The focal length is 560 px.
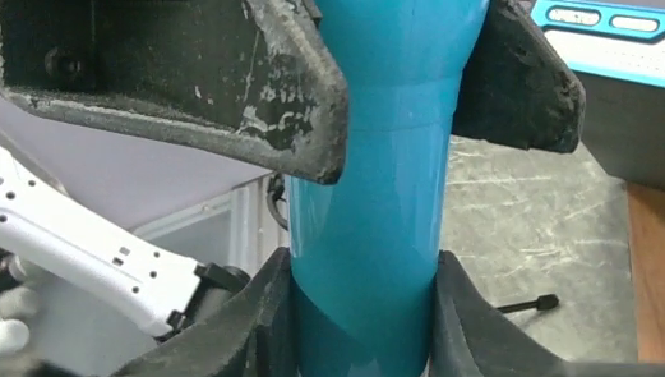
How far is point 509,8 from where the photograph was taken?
0.10 m

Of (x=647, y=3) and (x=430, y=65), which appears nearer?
(x=430, y=65)

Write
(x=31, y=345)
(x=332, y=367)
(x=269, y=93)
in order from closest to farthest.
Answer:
(x=269, y=93), (x=332, y=367), (x=31, y=345)

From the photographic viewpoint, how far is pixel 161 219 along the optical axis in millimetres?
843

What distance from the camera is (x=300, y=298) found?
0.12 metres

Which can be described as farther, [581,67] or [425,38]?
[581,67]

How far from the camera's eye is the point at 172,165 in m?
0.78

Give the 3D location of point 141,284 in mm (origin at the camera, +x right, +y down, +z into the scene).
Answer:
(-158, 80, 479)

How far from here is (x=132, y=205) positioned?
2.678ft

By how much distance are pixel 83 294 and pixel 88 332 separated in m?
0.07

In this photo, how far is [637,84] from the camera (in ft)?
0.96

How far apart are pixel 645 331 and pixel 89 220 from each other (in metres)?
0.48

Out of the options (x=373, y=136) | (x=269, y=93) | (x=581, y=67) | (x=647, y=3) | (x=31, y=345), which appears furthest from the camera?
(x=31, y=345)

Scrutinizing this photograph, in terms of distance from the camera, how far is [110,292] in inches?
18.72

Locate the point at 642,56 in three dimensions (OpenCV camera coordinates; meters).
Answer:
(0.172, -0.073, 0.291)

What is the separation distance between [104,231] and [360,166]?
1.404 feet

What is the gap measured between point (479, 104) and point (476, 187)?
0.56 metres

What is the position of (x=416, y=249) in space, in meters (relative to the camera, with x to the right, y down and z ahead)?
(0.017, 0.012, 0.108)

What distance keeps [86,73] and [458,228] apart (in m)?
0.54

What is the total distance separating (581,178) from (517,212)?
81 millimetres

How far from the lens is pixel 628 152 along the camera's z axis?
1.433 feet

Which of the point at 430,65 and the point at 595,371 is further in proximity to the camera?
the point at 430,65

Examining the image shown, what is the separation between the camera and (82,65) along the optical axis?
0.11 m
